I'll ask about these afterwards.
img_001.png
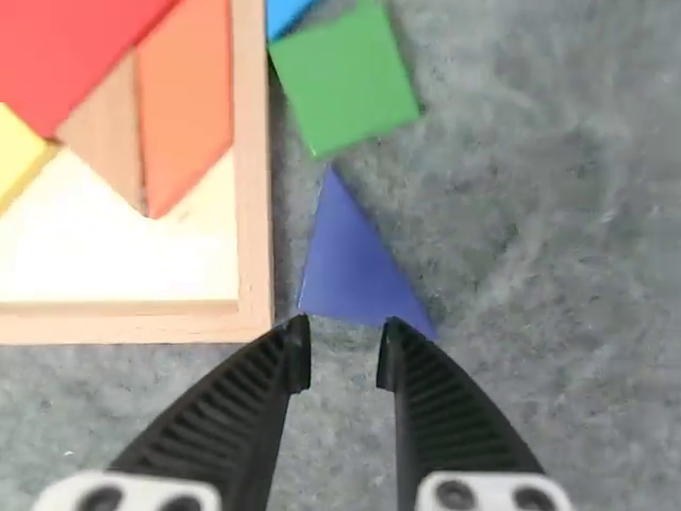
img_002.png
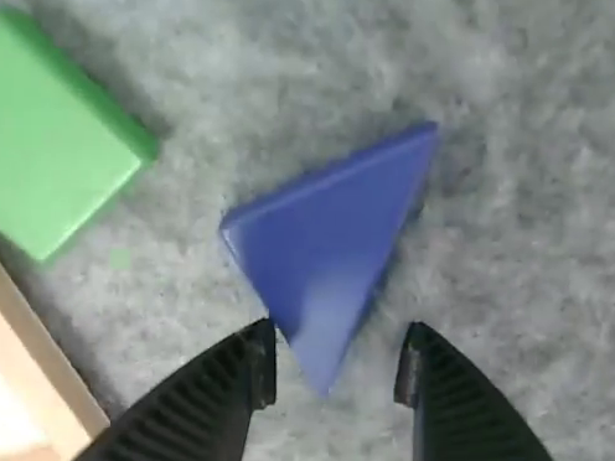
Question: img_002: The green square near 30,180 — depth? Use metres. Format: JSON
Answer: {"result_m": 0.109}

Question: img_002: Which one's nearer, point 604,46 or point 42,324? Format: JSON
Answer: {"result": "point 604,46"}

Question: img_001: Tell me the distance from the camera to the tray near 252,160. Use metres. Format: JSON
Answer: {"result_m": 0.144}

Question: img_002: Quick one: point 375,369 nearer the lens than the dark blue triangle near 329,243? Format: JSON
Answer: {"result": false}

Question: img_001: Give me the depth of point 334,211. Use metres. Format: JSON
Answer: {"result_m": 0.150}

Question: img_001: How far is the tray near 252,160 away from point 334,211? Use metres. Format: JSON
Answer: {"result_m": 0.029}

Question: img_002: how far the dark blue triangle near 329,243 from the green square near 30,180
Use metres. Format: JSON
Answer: {"result_m": 0.059}

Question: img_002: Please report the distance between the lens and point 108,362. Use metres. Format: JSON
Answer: {"result_m": 0.139}

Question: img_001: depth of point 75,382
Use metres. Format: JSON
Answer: {"result_m": 0.169}

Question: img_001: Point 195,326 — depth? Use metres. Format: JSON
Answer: {"result_m": 0.154}

